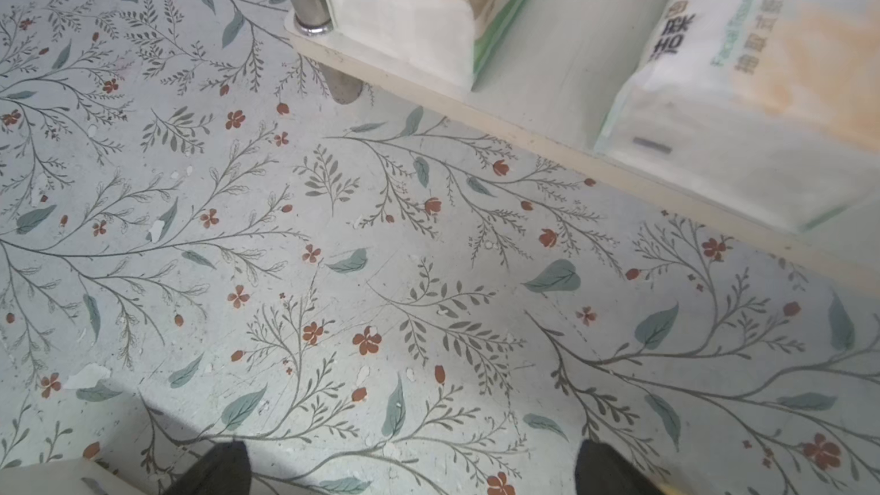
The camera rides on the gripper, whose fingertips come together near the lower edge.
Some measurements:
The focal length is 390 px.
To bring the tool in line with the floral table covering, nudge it left.
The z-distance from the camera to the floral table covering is 27 centimetres.
